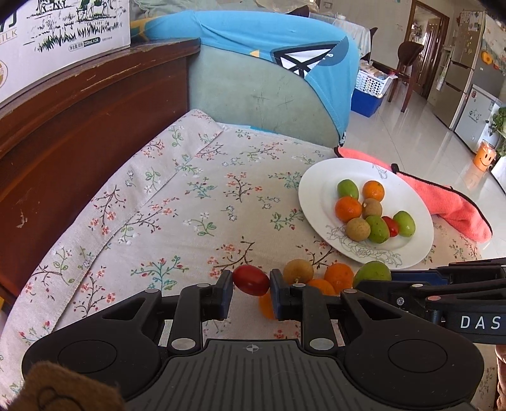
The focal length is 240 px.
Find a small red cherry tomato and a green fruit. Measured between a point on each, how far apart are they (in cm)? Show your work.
Small red cherry tomato: at (248, 279), depth: about 14.2 cm
Green fruit: at (404, 220), depth: about 26.1 cm
Difference across the image: about 20.1 cm
Depth difference = 26.1 - 14.2 = 11.9 cm
Distance = sqrt(difference across the image^2 + depth difference^2) = sqrt(20.1^2 + 11.9^2) = 23.4 cm
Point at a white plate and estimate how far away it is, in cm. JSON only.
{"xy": [399, 253], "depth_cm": 24.7}
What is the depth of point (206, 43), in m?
0.356
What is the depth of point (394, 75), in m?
1.317
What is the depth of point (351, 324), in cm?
7.5
